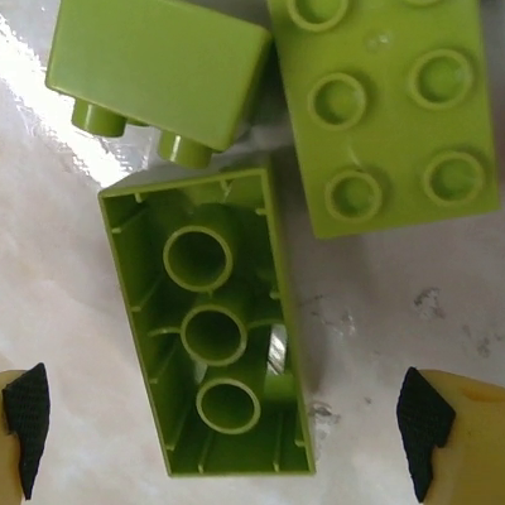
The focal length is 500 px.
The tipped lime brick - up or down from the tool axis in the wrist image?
up
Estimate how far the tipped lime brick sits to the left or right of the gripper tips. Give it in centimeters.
1.0 cm to the left
